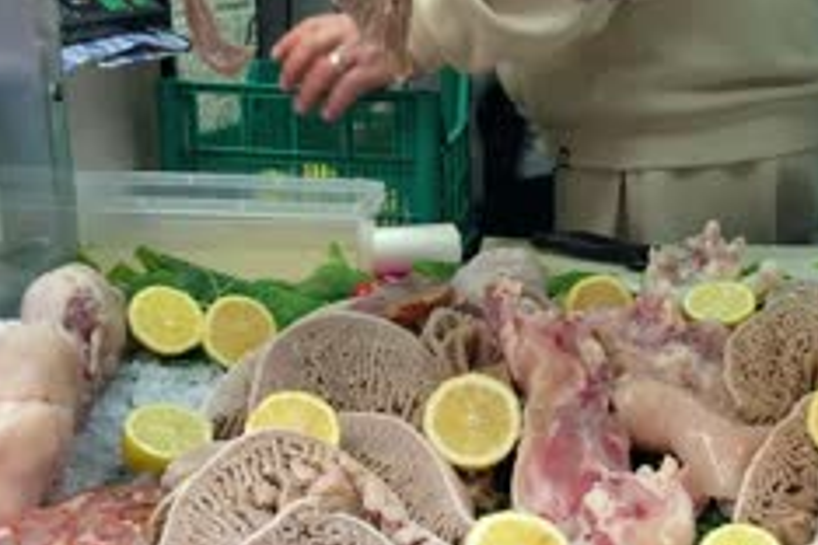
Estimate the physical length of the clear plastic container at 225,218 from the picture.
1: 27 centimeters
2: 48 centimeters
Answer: 1
